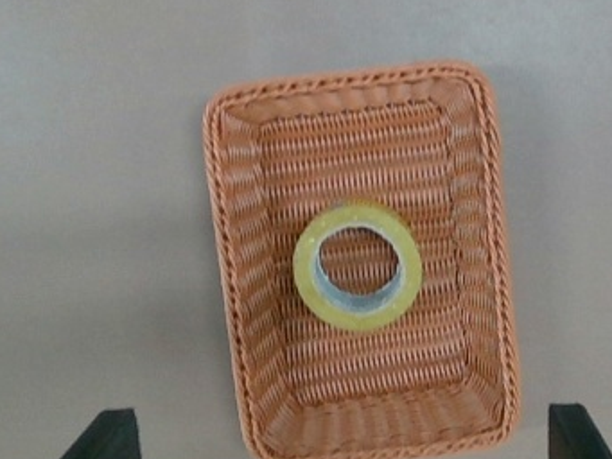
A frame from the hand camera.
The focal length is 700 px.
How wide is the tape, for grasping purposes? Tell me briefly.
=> 11.0 cm or so.
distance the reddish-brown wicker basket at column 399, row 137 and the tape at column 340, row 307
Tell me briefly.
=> Looks like 16.3 cm.
